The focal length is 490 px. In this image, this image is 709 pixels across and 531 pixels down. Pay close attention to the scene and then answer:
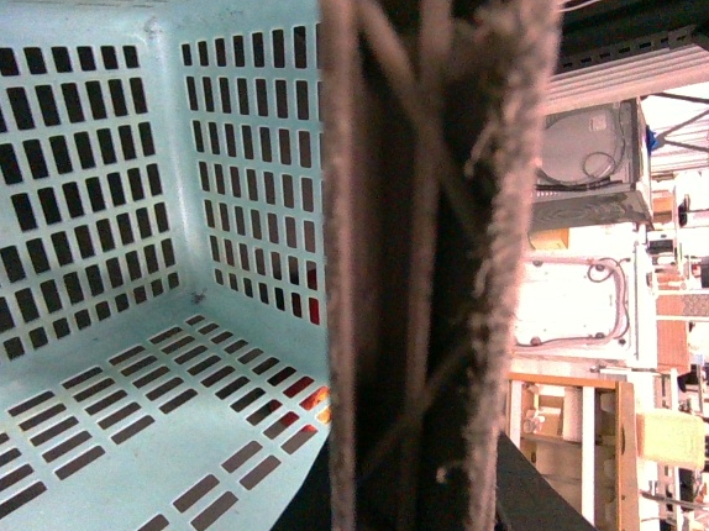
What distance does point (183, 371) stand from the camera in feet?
1.04

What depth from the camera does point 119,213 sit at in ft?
1.02

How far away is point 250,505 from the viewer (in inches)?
9.49

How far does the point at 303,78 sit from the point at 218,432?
0.20 meters

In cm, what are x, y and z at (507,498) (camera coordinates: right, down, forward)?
(2.1, 3.3, 6.8)

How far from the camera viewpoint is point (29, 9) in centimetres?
24.3

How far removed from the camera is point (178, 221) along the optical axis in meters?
0.35

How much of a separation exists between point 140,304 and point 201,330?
0.05 m

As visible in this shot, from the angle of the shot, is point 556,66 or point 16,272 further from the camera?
point 556,66

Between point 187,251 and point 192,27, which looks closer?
point 192,27

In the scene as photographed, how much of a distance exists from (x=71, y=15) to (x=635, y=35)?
2.253 feet

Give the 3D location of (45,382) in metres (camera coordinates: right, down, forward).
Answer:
(-0.190, 0.072, 0.301)

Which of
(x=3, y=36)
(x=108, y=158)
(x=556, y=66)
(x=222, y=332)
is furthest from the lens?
(x=556, y=66)

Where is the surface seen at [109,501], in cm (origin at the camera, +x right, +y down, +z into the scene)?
(-12.0, 11.6, 23.7)

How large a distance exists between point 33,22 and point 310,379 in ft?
0.81

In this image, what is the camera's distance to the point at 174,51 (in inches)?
11.80

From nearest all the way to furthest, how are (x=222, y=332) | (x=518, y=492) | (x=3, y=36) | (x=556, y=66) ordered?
(x=518, y=492), (x=3, y=36), (x=222, y=332), (x=556, y=66)

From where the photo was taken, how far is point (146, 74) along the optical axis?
0.30 meters

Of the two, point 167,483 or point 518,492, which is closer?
point 518,492

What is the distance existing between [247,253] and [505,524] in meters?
0.29

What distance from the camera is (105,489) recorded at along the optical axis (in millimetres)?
242

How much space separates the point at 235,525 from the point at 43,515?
0.288 feet

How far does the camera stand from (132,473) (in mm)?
251
